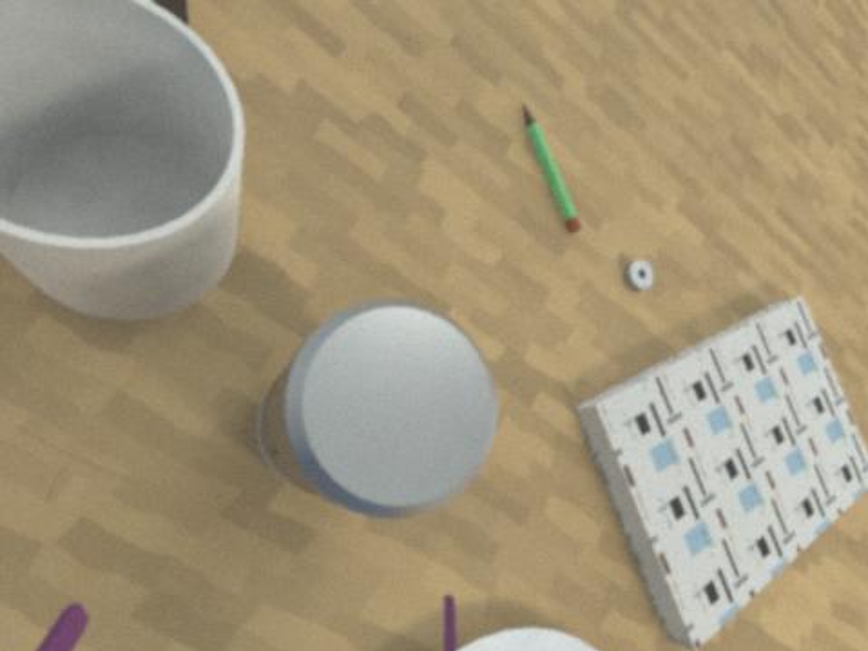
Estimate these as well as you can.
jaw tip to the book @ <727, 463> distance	0.323 metres
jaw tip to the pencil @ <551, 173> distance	0.307 metres
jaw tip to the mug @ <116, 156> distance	0.229 metres
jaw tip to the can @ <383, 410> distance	0.060 metres
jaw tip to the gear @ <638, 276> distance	0.317 metres
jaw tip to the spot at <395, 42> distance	0.322 metres
